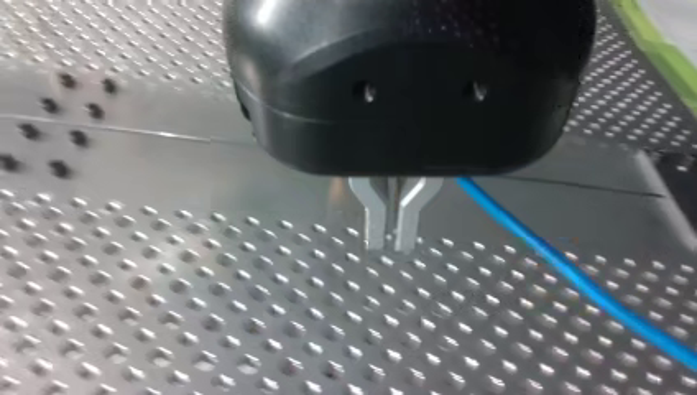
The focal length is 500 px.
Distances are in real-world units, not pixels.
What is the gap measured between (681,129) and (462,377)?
347 millimetres

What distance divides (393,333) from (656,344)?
0.492 feet

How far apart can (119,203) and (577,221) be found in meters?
0.295

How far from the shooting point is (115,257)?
269mm

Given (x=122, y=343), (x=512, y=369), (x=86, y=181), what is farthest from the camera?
(x=86, y=181)

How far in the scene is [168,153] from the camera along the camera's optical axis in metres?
0.329

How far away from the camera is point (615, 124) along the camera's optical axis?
437 millimetres

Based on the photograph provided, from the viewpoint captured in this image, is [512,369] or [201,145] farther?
[201,145]

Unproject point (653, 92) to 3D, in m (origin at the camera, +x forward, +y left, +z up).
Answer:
(0.486, -0.290, 0.116)

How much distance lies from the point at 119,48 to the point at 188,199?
18.2cm

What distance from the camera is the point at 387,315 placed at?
0.882ft

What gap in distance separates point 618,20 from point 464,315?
50.5 cm

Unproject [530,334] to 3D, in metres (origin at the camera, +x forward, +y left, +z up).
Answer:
(0.273, -0.096, -0.066)

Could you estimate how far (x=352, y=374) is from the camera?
24.3 centimetres

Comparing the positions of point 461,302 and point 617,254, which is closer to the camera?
point 461,302

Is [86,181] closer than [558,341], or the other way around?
[558,341]

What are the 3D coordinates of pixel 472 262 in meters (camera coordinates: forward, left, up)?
(0.303, -0.072, -0.030)

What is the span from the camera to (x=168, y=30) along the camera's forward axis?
435mm

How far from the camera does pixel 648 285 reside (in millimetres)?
311

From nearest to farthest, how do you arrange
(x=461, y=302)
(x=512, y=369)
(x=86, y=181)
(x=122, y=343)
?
1. (x=122, y=343)
2. (x=512, y=369)
3. (x=461, y=302)
4. (x=86, y=181)

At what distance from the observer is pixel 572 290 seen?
0.299 meters

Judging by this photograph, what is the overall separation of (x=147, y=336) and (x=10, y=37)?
30.4 centimetres

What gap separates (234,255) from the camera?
11.07 inches
